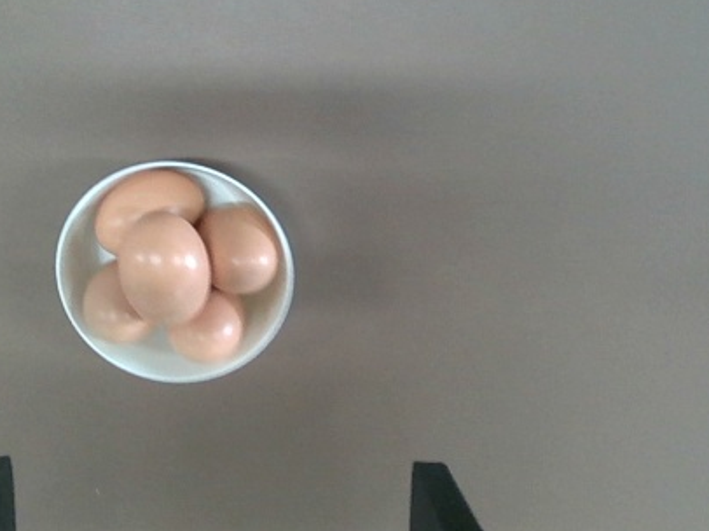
Suppose the bowl at (149, 358) gets bumped leftward in the photo. Does that move it toward the centre? No
Suppose the right arm holds the smooth egg at (161, 255) and the left arm holds the bowl at (149, 358), each across its width. Which arm has its fingers farther apart, right arm or left arm? Left arm
If you push the smooth egg at (161, 255) toward the centre of the photo, on which side of it are you, right or left? Left
For a product photo, which of the bowl at (149, 358) or the smooth egg at (161, 255) would need the bigger light tent? The bowl
If the photo were mistakenly rotated 180 degrees and then flipped top-to-bottom, which side of centre would the bowl at (149, 358) be on, right or left? Right
Which half of the frame is the worse place to drop a tool that must not touch the topmost egg at (161, 189), left or right? Left
